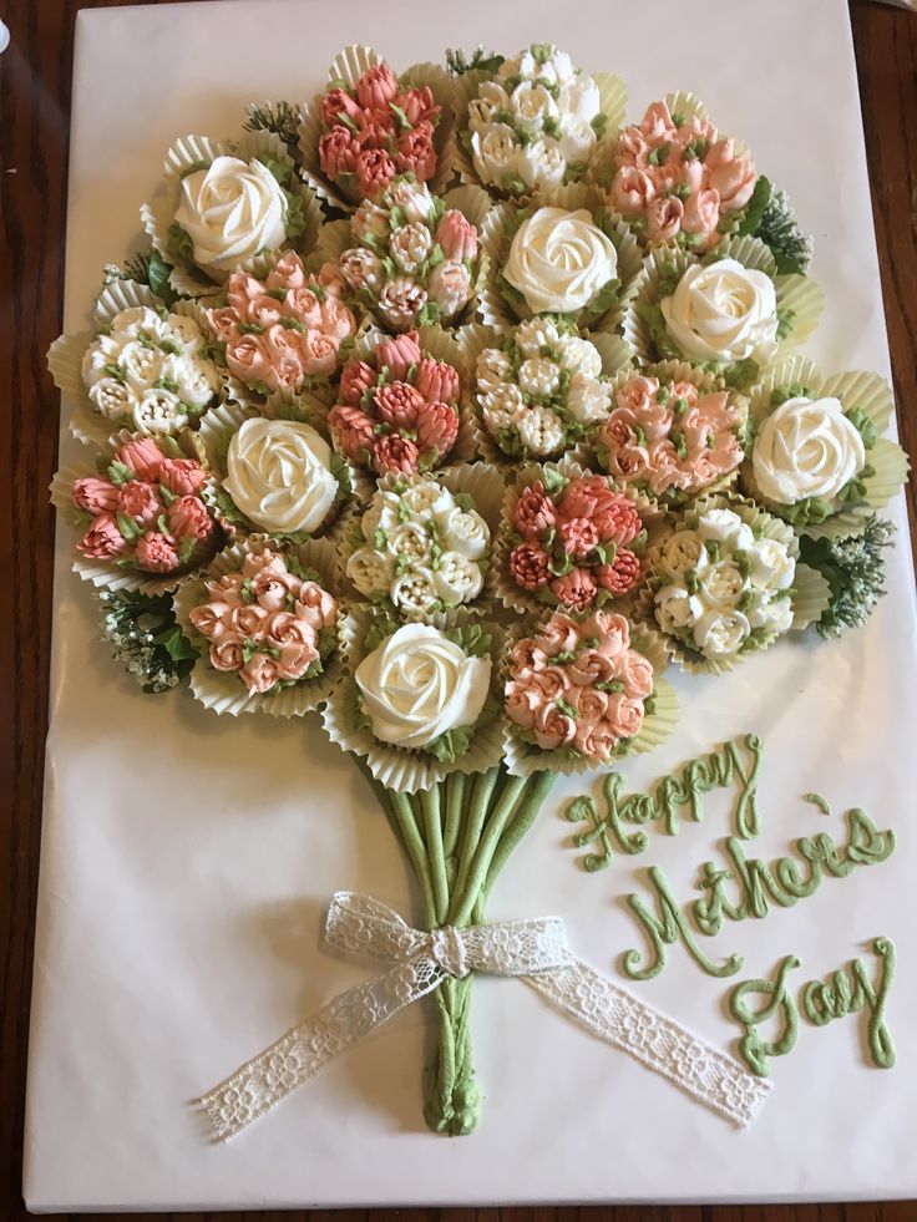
<question>Need depth of the white lace ribbon from the camera.</question>
<answer>717 millimetres</answer>
<question>What is the direct line distance between the fluted paper liner at pixel (749, 258) and the cupcake bouquet at pixel (469, 447)?</question>
<answer>164 millimetres</answer>
<question>does the ribbon tail at pixel (653, 1040) sit further than 1000 millimetres away from the lens
Yes or no?</question>
<answer>No</answer>
<question>From this vantage point, how far off is the cupcake bouquet?</question>
<answer>754 millimetres</answer>
<question>The white rose cupcake at pixel (720, 310) — depth?</question>
<answer>740 millimetres</answer>
<question>What is the depth value of the piped flower cluster at pixel (396, 409)?</question>
<answer>730 millimetres</answer>
<question>distance camera the surface at (166, 652)</question>
<answer>754 millimetres</answer>
<question>At what distance from the camera does the fluted paper liner at pixel (749, 258) appear?</question>
<answer>772 millimetres</answer>
